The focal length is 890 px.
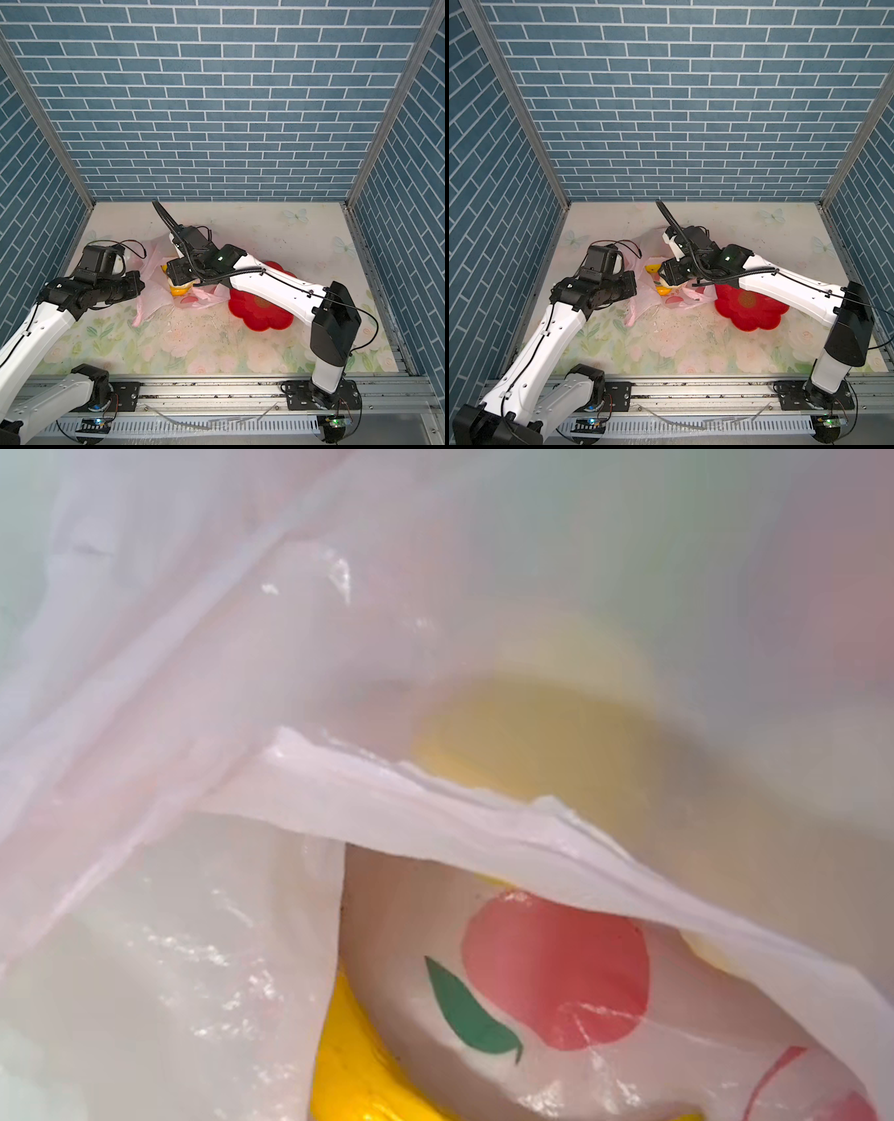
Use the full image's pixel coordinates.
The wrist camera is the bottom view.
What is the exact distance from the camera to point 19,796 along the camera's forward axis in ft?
0.393

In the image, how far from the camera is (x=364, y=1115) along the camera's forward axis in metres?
0.246

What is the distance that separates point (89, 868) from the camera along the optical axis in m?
0.126

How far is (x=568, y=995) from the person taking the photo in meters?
0.272

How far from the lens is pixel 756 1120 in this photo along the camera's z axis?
256mm

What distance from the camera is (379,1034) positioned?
10.76 inches

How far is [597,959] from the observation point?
27.5cm
